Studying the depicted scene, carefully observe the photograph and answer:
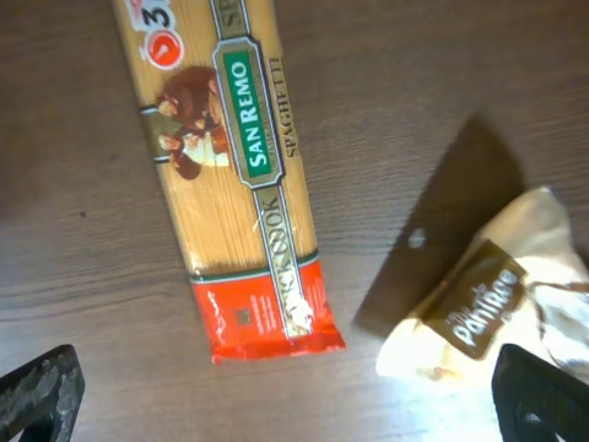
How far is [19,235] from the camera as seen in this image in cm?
27.0

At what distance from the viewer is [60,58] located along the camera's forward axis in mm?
238

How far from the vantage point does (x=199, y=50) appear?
20.7 centimetres

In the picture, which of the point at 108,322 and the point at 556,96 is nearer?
the point at 556,96

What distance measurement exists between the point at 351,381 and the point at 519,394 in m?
0.231

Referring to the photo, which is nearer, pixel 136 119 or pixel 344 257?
pixel 136 119

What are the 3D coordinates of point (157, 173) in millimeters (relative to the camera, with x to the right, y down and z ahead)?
(-89, -31, 257)

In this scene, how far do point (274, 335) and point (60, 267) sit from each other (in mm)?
158

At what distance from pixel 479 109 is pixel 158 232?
8.66 inches

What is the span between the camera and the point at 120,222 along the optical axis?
26.7cm

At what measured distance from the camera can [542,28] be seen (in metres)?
0.231

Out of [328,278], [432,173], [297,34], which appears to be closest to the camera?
[297,34]

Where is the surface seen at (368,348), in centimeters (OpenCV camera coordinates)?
(5.4, 9.3, 29.2)

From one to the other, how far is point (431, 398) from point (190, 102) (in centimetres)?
27.1

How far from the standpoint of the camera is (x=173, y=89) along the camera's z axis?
0.701 ft

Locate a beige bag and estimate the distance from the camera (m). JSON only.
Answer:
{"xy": [479, 306], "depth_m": 0.236}

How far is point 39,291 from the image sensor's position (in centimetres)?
28.2

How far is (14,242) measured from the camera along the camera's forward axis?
27.2cm
